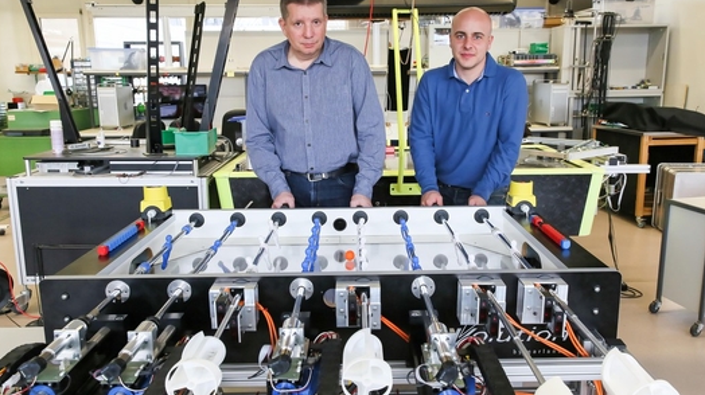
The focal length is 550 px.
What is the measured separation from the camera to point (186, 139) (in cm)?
310

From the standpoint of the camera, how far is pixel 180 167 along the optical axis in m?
3.10

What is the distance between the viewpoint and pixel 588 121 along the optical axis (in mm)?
5608

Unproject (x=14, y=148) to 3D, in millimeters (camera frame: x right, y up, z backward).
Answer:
(-3049, 443, -5068)

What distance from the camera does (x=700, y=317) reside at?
2.80 m

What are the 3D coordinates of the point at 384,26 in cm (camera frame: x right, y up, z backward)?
(29, 158, -510)

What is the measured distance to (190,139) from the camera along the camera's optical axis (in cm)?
310

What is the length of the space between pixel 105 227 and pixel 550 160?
2.60 metres

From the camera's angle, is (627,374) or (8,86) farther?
(8,86)

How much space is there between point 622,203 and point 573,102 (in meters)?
1.19

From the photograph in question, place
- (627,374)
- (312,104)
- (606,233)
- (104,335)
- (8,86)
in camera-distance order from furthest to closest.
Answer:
(8,86)
(606,233)
(312,104)
(104,335)
(627,374)

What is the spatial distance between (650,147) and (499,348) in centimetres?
472

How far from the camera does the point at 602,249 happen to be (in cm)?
420

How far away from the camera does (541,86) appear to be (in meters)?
5.41

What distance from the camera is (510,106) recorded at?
2.29 m

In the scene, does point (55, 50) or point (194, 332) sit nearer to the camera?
point (194, 332)

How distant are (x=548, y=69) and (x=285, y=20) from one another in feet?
13.5

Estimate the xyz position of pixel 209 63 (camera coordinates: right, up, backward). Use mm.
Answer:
(-1376, 1287, -5364)

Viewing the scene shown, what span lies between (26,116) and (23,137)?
1.16 metres

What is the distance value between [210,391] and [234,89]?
4.64 meters

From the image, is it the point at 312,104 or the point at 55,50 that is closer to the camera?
the point at 312,104

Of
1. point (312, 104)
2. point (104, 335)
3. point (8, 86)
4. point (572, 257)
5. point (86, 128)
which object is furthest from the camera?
point (8, 86)

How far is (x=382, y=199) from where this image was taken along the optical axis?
3.02 m
